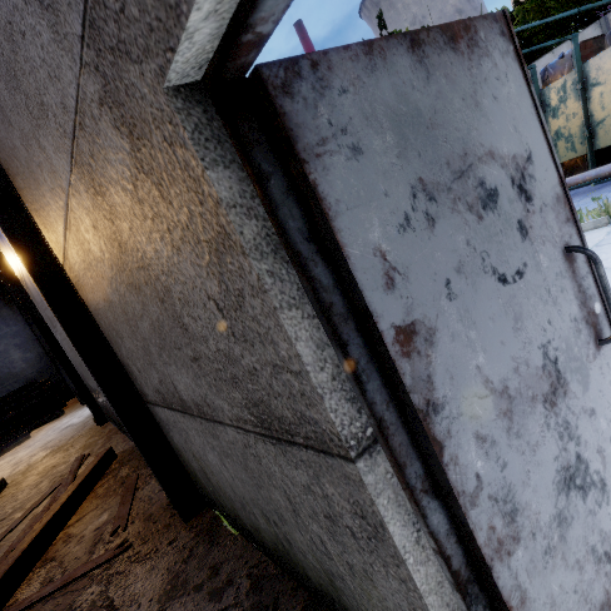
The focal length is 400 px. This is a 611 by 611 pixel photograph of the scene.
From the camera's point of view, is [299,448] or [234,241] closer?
[234,241]

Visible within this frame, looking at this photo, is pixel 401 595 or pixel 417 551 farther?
pixel 401 595

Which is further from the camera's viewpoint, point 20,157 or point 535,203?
point 20,157

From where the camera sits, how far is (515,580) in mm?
1229

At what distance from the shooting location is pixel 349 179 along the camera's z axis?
1.09 metres

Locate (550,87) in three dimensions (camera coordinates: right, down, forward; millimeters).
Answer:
(6411, -5693, 11726)

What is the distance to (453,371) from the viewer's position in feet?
3.96

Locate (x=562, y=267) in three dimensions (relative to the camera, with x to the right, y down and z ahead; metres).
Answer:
(0.97, -0.14, 1.62)

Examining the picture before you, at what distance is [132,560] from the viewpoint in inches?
129

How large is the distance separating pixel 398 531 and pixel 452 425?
34 centimetres

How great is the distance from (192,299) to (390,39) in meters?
0.98

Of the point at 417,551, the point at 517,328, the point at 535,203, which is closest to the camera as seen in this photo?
the point at 417,551

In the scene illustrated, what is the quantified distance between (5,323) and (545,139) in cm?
2728

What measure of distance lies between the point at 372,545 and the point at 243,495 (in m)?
1.22

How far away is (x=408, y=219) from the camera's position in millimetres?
1190

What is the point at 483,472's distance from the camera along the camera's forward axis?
1217mm

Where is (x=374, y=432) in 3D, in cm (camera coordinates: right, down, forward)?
(19, 36, 110)

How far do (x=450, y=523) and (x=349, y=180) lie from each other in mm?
1023

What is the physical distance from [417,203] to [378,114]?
0.87 feet

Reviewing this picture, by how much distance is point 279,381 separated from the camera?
1.16 metres

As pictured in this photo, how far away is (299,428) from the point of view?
1.21m

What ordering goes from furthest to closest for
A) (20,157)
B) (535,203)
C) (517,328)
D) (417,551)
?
(20,157)
(535,203)
(517,328)
(417,551)

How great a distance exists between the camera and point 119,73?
1034 mm
